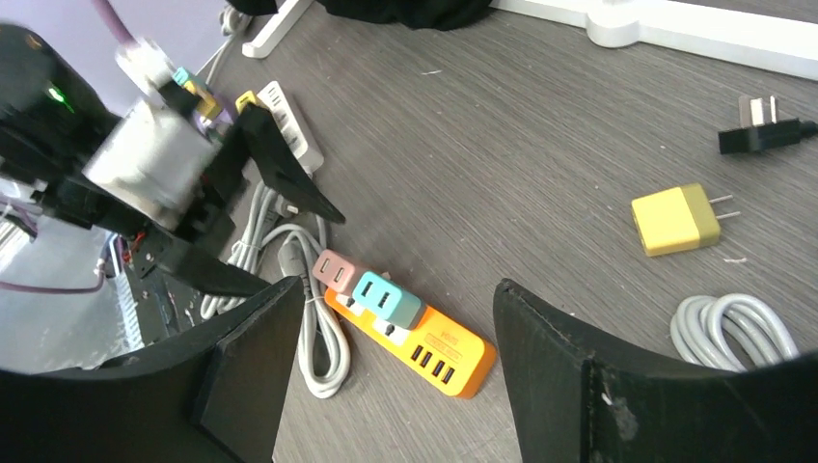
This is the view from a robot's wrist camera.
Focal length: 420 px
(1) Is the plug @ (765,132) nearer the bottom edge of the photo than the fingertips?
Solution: No.
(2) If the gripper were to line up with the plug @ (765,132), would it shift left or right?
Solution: Easy: right.
